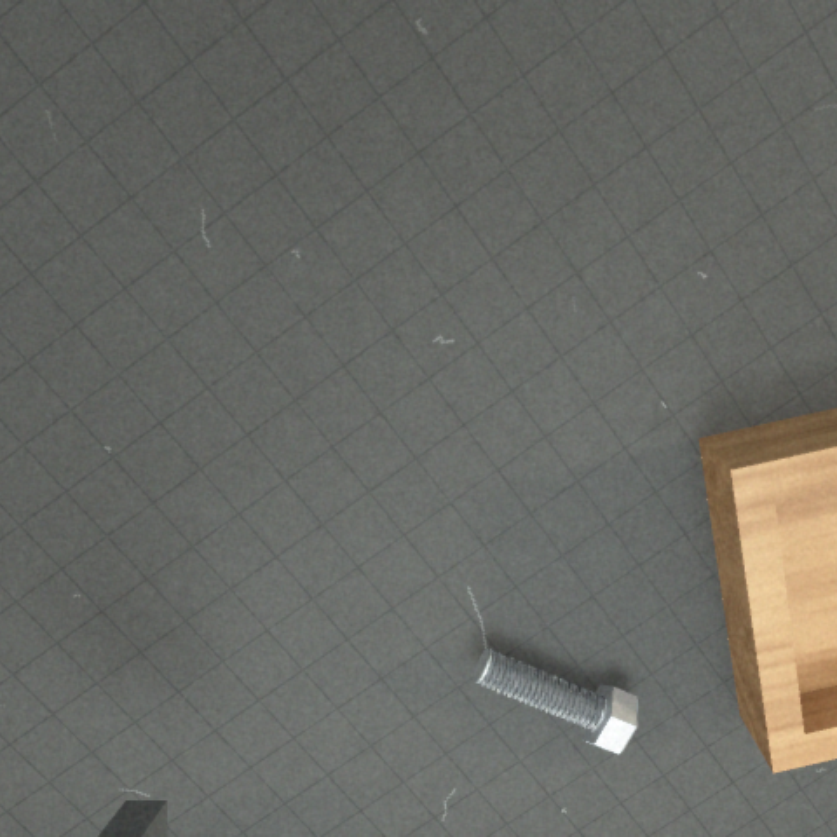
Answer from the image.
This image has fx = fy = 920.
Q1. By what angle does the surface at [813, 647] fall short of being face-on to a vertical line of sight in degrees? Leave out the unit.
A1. 0

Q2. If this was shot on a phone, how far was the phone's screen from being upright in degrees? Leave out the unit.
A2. 75

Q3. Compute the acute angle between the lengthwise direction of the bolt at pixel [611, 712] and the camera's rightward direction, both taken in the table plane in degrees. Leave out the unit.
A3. 26

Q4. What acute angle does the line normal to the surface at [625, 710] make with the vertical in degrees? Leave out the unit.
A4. 59

